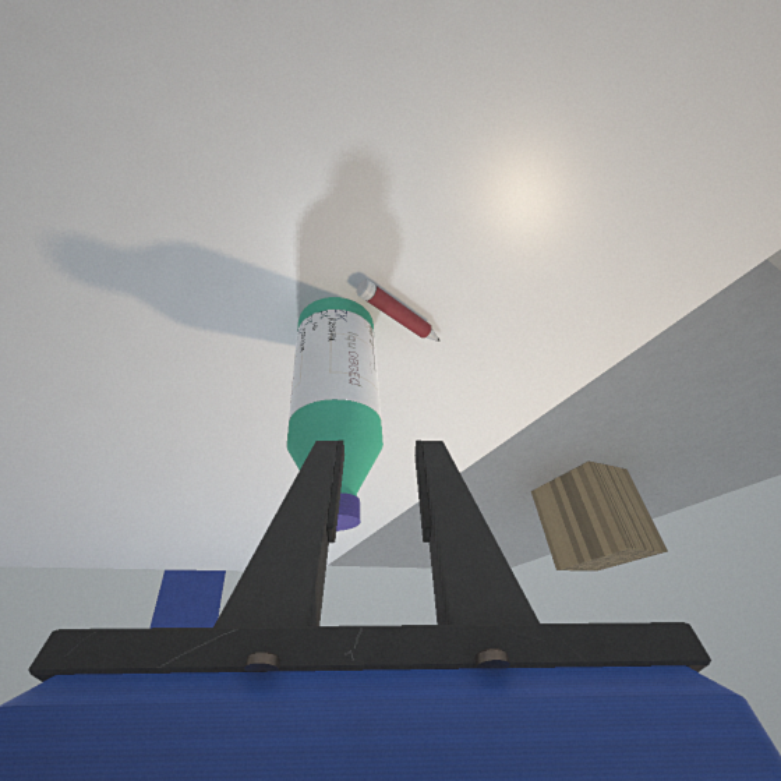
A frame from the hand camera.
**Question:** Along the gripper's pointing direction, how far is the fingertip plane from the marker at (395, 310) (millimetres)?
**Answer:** 199

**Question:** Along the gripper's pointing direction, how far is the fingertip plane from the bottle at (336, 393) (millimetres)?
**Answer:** 115

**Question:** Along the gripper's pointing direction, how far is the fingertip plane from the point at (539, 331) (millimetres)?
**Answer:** 233

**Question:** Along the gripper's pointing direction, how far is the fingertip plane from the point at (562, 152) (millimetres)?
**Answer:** 188

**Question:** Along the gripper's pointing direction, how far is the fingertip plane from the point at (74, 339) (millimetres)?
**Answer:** 202

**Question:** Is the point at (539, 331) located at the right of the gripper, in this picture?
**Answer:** yes

